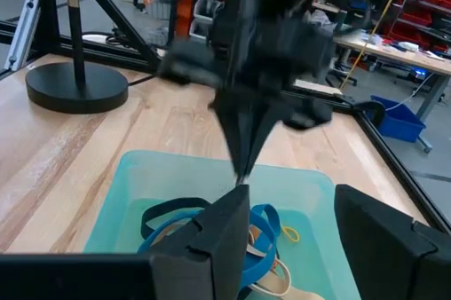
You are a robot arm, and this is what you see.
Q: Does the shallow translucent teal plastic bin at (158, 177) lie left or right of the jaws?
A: Compared with the jaws, the shallow translucent teal plastic bin is off to the left.
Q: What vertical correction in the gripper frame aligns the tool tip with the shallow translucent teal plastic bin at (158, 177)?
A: For the arm to point straight at the shallow translucent teal plastic bin at (158, 177), its up/down shift in the gripper frame is 0.099 m down.
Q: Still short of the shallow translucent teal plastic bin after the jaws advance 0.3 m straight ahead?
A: no
